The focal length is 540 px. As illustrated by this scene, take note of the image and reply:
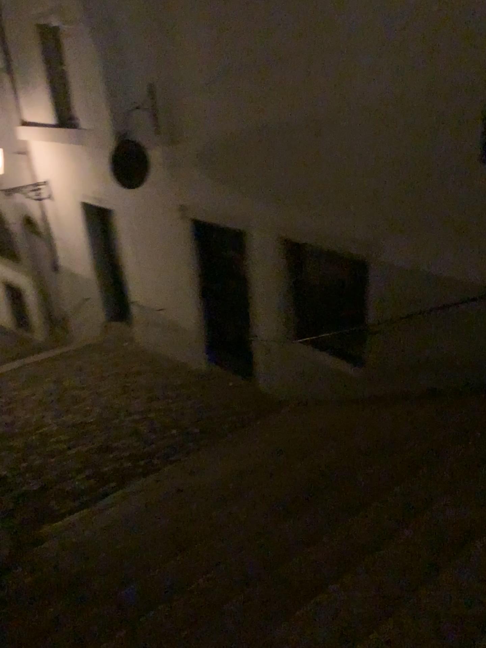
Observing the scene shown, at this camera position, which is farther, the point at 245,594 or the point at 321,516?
the point at 321,516

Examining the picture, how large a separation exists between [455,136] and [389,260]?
1.18m

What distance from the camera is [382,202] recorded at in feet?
15.0

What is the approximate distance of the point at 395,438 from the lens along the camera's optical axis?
152 inches

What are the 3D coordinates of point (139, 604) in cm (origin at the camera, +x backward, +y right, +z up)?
(-267, -51, -143)

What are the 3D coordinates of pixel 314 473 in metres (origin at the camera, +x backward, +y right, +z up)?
(-3.71, 0.49, -1.08)

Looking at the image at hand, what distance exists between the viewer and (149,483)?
4.97 meters

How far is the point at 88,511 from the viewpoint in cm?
473

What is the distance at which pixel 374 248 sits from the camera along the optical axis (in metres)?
4.83

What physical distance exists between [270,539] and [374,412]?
7.12 ft

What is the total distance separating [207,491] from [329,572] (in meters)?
1.96

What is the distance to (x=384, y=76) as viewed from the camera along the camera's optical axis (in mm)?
4156

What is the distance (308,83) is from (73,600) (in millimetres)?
4358

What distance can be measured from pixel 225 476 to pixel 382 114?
3.15 m

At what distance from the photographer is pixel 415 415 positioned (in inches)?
170

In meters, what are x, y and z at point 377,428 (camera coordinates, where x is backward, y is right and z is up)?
(-4.29, 1.07, -0.88)

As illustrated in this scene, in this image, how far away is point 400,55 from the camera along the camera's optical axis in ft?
13.1

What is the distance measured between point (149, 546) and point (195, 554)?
510mm

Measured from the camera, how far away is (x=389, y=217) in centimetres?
456
